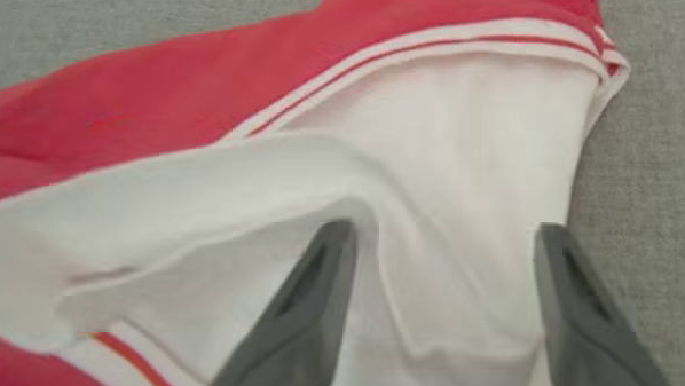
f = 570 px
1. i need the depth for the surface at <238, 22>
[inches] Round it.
8 inches
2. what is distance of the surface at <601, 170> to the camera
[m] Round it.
0.14 meters
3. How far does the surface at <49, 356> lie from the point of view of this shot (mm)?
161 millimeters
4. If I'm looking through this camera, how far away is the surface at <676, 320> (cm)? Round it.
12 centimeters
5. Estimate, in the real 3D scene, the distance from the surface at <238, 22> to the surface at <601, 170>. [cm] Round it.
14 centimeters
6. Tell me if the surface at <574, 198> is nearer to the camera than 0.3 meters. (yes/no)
Yes
